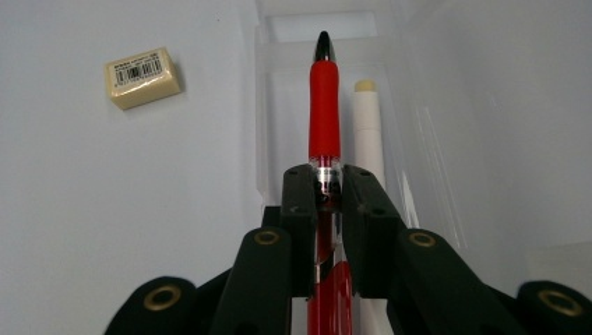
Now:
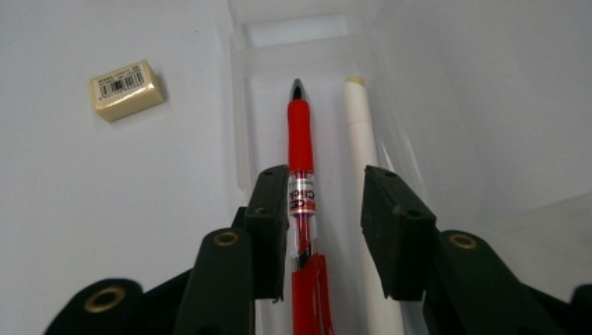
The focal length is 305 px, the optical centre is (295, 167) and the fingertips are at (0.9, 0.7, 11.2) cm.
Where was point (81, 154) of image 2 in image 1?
[94, 142]
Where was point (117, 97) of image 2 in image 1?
[134, 84]
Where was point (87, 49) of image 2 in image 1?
[103, 32]
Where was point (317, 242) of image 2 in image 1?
[340, 248]
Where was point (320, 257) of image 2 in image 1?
[344, 264]
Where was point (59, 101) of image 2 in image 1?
[72, 85]
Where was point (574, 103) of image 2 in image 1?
out of view
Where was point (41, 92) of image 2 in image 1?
[54, 75]
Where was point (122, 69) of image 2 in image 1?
[140, 56]
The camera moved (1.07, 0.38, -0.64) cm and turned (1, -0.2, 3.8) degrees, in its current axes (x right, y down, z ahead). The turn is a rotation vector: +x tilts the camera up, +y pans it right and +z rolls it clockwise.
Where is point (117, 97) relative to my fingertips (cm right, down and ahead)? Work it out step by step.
Same point in image 1: (134, 84)
Lens distortion: small
Without the rotation = (134, 84) rotated by (-1, 0.2, -3.8) degrees = (131, 101)
Shift in x = 131 − 117 = 14 px
Pixels from centre = 131 − 295 = -164 px
Depth = (focal length × move right − pixels from centre × move ahead) / shift = (305 × 1.07 − (-164) × (-0.64)) / 14 = (326.35 − 104.96) / 14 = 221.39 / 14 = 15.8 cm
Right of the camera = (x − centre x) × depth / focal length = (117 − 295) × 15.8 / 305 = -9.2 cm
Down from the camera = (y − centre y) × depth / focal length = (97 − 167) × 15.8 / 305 = -3.6 cm
Offset = (right, down, depth) − fingertips = (-9.2, -3.6, 15.8) − (0.9, 0.7, 11.2) = (-10.1, -4.3, 4.6) cm
Is that point where the fingertips would close? no
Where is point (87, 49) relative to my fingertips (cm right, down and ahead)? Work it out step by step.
Same point in image 1: (103, 32)
Lens distortion: small
Without the rotation = (103, 32) rotated by (-1, 0.2, -3.8) degrees = (98, 51)
Shift in x = 98 − 87 = 11 px
Pixels from centre = 98 − 295 = -197 px
Depth = (focal length × move right − pixels from centre × move ahead) / shift = (305 × 1.07 − (-197) × (-0.64)) / 11 = (326.35 − 126.08) / 11 = 200.27 / 11 = 18.2 cm
Right of the camera ≈ -12.6 cm
Down from the camera ≈ -7.1 cm
Offset = (right, down, depth) − fingertips = (-12.6, -7.1, 18.2) − (0.9, 0.7, 11.2) = (-13.5, -7.8, 7.0) cm
Is that point where the fingertips would close? no
